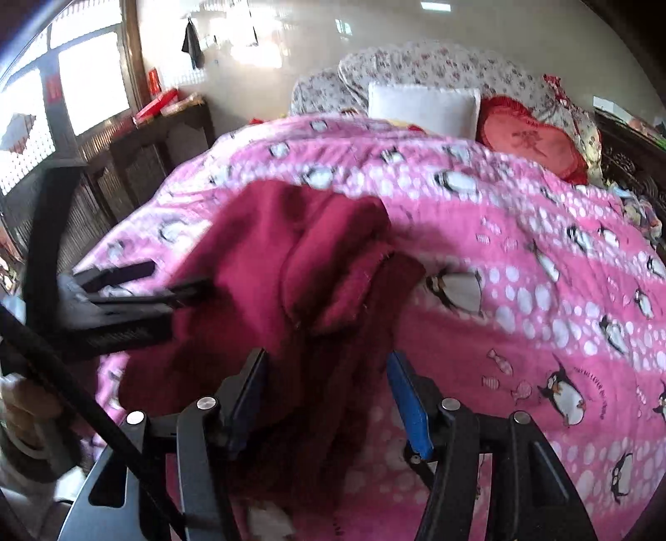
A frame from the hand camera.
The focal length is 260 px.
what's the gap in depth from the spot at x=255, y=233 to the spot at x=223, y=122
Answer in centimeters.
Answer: approx. 127.7 centimetres
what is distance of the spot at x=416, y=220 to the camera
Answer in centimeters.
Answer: approx. 24.4 centimetres
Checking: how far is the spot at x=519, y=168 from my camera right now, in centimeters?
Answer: approx. 33.4 centimetres
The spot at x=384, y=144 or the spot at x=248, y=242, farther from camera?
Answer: the spot at x=384, y=144
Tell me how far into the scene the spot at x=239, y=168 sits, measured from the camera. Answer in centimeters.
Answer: approx. 38.3 centimetres
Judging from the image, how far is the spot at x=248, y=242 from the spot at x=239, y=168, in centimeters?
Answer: approx. 26.9 centimetres
